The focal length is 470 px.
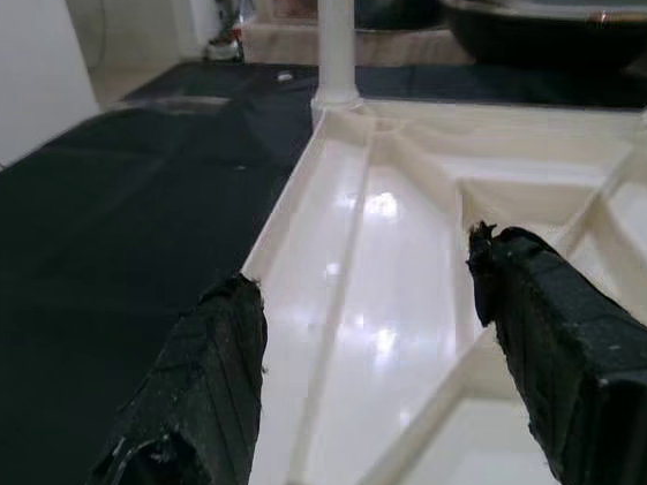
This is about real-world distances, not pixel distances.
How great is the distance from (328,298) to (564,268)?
176 millimetres

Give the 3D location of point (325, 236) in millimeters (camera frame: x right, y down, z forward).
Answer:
(1, -4, 296)

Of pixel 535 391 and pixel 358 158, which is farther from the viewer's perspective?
pixel 358 158

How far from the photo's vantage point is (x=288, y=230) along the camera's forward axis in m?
0.295

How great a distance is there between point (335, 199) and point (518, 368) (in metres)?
0.254

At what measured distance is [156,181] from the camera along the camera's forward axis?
0.381m

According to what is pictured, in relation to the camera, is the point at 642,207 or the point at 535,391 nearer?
the point at 535,391

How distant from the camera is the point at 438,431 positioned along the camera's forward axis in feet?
0.626

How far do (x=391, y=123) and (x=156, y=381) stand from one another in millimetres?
364

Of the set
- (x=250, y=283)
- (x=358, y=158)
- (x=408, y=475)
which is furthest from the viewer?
(x=358, y=158)

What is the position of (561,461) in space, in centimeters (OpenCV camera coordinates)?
(3.6, 3.3, 7.2)

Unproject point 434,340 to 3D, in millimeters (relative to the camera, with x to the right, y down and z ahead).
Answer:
(54, 48, 232)

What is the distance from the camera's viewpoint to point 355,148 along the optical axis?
405mm

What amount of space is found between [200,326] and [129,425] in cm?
2.1

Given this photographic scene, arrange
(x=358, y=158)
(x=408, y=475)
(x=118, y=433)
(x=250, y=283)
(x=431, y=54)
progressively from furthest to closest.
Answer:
(x=431, y=54) > (x=358, y=158) > (x=408, y=475) > (x=250, y=283) > (x=118, y=433)

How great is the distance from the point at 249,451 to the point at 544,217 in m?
0.294

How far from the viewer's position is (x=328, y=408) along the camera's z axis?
196mm

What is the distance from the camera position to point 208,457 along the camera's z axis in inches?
2.68

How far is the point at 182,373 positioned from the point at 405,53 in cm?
75.6

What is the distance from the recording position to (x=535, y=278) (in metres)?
0.079

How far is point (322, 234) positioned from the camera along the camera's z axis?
0.298 metres

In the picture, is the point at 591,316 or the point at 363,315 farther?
the point at 363,315

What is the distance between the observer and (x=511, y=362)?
8.9 cm
